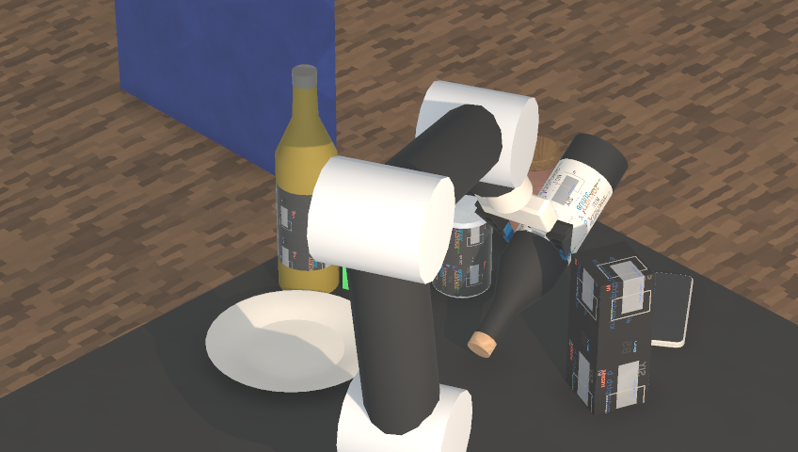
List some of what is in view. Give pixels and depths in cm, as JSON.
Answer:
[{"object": "can", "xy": [467, 254], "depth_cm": 311.9}]

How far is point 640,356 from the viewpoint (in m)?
2.94

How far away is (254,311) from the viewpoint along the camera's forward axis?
3.11m

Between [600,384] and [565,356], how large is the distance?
0.424ft

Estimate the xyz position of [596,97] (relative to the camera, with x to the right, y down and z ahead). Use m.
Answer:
(0.400, -0.260, 5.163)

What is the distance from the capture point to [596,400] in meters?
2.94

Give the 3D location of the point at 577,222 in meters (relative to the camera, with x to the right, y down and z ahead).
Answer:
(0.214, -0.004, 3.054)

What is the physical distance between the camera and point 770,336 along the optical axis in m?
3.09

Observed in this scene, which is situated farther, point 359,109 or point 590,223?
point 359,109

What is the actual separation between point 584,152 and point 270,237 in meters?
1.71

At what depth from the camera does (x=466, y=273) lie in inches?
123.37

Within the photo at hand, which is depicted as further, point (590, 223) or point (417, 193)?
point (590, 223)

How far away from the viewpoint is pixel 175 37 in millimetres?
4966

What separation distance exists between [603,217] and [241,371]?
1875mm

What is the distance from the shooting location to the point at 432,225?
241.7 centimetres

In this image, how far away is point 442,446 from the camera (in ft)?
8.55

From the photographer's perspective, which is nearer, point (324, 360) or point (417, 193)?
point (417, 193)

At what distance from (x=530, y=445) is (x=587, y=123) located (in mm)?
2226
